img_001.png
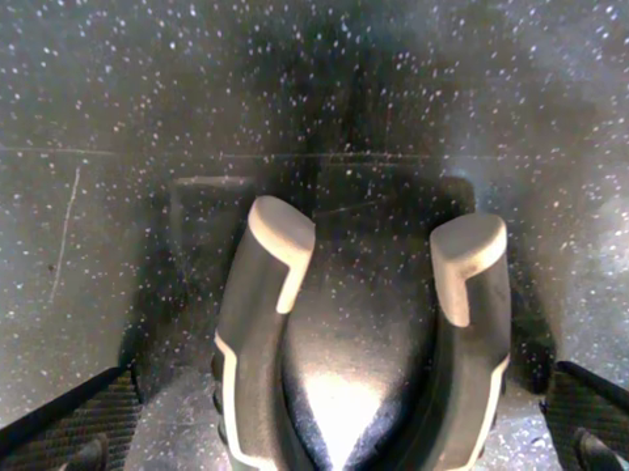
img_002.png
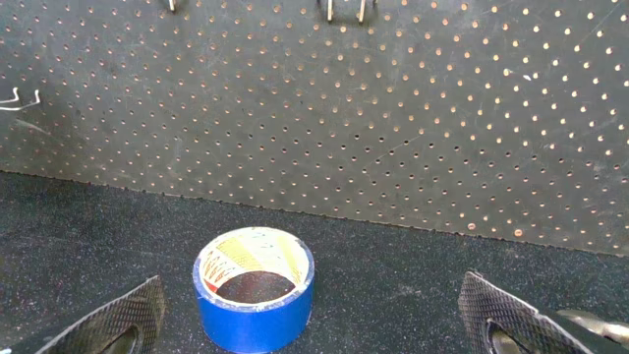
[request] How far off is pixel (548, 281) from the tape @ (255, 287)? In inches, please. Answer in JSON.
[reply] {"estimate_in": 10.9}
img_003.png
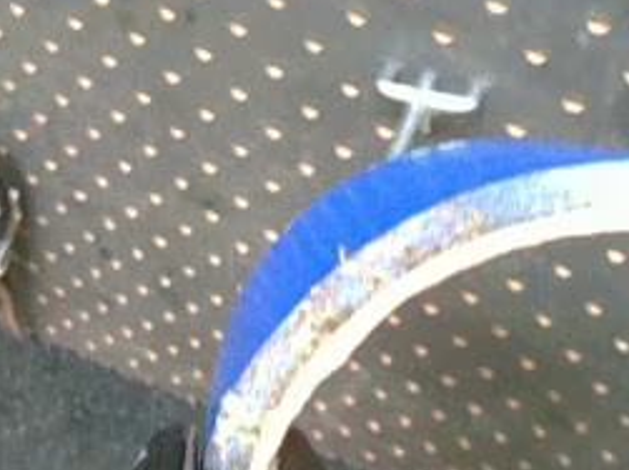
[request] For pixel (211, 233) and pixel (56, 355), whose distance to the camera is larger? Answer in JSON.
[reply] {"estimate": "pixel (56, 355)"}
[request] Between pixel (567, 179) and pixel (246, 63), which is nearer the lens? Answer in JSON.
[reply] {"estimate": "pixel (567, 179)"}
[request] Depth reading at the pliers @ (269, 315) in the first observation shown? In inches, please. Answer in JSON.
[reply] {"estimate_in": 2.9}
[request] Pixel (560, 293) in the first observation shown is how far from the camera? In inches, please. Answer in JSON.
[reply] {"estimate_in": 3.5}
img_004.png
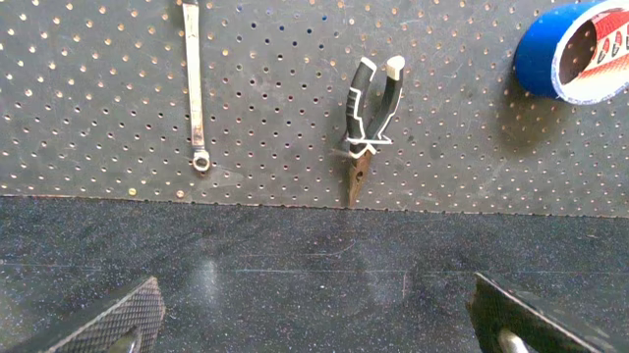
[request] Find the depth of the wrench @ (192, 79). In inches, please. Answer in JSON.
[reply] {"estimate_in": 12.1}
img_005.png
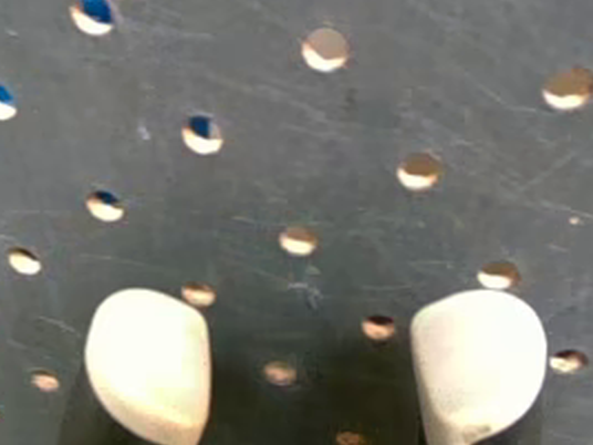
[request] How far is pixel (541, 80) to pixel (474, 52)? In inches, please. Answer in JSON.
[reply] {"estimate_in": 0.3}
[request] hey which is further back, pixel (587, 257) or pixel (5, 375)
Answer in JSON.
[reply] {"estimate": "pixel (5, 375)"}
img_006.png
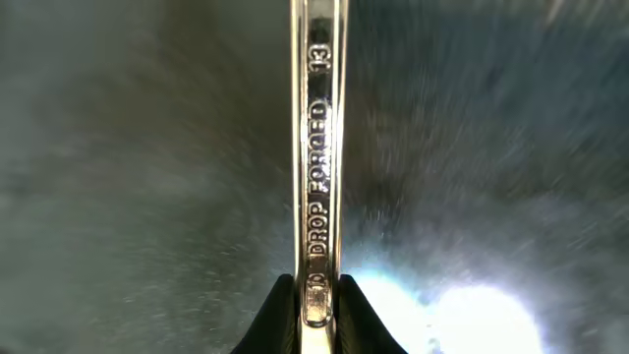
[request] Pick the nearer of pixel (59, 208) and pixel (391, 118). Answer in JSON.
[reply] {"estimate": "pixel (391, 118)"}
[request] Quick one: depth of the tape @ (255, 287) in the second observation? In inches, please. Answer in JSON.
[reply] {"estimate_in": 11.0}
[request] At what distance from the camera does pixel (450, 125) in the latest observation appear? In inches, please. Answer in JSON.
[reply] {"estimate_in": 10.5}
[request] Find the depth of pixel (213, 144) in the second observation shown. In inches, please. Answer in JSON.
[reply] {"estimate_in": 15.3}
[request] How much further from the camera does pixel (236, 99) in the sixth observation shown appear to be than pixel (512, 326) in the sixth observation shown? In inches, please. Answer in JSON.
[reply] {"estimate_in": 2.6}
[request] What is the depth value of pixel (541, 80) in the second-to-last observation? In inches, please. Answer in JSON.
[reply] {"estimate_in": 3.4}
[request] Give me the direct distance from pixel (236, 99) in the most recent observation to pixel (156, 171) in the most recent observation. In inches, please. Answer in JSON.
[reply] {"estimate_in": 4.3}
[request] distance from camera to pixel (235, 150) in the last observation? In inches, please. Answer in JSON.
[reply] {"estimate_in": 11.9}
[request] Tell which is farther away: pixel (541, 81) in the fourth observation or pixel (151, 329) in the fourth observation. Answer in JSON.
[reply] {"estimate": "pixel (541, 81) in the fourth observation"}
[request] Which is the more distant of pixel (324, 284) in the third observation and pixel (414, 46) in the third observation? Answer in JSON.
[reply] {"estimate": "pixel (414, 46) in the third observation"}
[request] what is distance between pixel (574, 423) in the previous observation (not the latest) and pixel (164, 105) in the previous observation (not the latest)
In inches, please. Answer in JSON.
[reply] {"estimate_in": 3.1}
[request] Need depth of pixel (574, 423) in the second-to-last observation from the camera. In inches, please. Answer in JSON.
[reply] {"estimate_in": 4.5}
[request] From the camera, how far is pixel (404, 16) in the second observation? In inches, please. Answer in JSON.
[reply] {"estimate_in": 11.3}
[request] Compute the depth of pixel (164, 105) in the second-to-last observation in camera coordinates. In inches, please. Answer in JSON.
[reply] {"estimate_in": 3.7}
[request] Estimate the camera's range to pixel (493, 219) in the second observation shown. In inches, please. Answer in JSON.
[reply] {"estimate_in": 14.1}
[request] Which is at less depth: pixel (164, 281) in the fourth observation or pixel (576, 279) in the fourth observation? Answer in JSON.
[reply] {"estimate": "pixel (164, 281) in the fourth observation"}
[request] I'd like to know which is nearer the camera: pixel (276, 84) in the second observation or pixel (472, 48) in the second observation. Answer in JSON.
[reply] {"estimate": "pixel (472, 48) in the second observation"}
